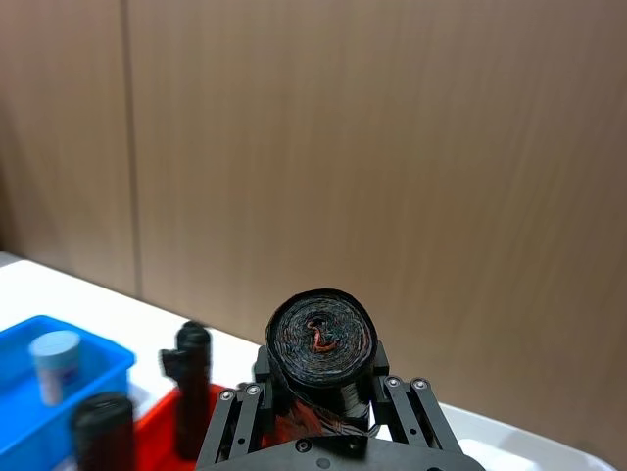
Question: Between the surface at x=425, y=290 and the surface at x=235, y=336, which is nearer the lens? Answer in a sentence.
Answer: Checking the surface at x=235, y=336 against the surface at x=425, y=290, the one with less depth is the surface at x=425, y=290.

Question: From where the camera sits, does the jar at pixel x=54, y=364 lie nearer than the surface at x=21, y=169?
Answer: yes

Question: How far off is the surface at x=527, y=340 from whoever took this picture? [inches] Answer in a sentence.
Answer: In camera coordinates, the surface at x=527, y=340 has a depth of 18.9 inches.

Question: Which is closer to the camera if you compare the surface at x=580, y=317 and the surface at x=409, y=318? Answer in a sentence.
Answer: The nearer to the camera, of the surface at x=580, y=317 and the surface at x=409, y=318, is the surface at x=580, y=317.

Question: Tell me the distance between the camera and the surface at x=306, y=63. [inches] Answer in a sentence.
Answer: Looking through the camera, the surface at x=306, y=63 is about 18.9 inches away.

